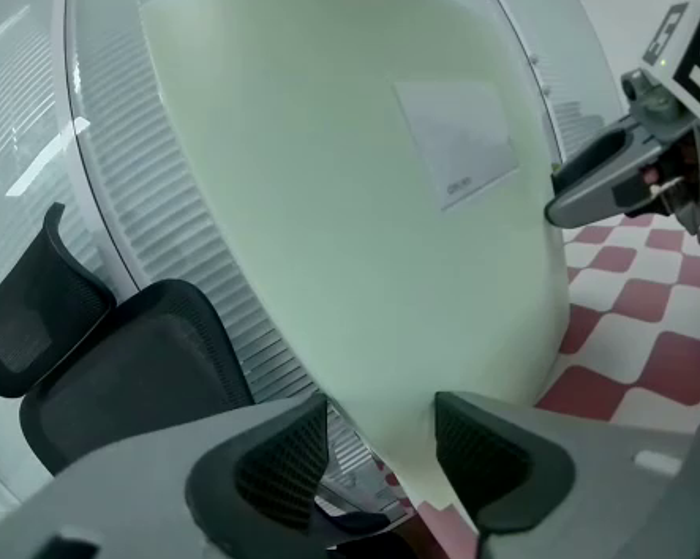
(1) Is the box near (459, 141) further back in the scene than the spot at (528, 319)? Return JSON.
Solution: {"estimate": false}
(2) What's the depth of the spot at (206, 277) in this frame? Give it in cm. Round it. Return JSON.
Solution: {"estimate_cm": 37}
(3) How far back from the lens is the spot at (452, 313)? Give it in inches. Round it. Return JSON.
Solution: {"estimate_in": 4}
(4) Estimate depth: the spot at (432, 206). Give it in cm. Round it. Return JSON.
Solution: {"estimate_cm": 10}
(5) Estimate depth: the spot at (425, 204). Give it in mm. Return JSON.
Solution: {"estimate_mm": 95}
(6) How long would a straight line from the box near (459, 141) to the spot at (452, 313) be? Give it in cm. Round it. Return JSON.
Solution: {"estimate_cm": 9}
